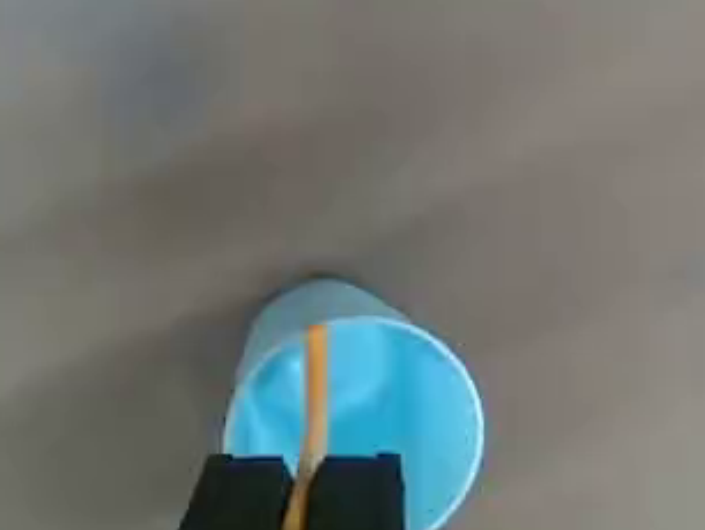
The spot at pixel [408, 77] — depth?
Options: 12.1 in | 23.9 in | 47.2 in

12.1 in

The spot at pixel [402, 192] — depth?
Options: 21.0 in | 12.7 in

12.7 in

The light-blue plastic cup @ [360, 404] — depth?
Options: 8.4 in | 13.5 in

13.5 in

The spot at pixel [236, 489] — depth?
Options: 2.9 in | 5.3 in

5.3 in

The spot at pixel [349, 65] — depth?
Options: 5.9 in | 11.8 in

11.8 in

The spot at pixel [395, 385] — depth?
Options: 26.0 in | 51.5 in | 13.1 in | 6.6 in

13.1 in

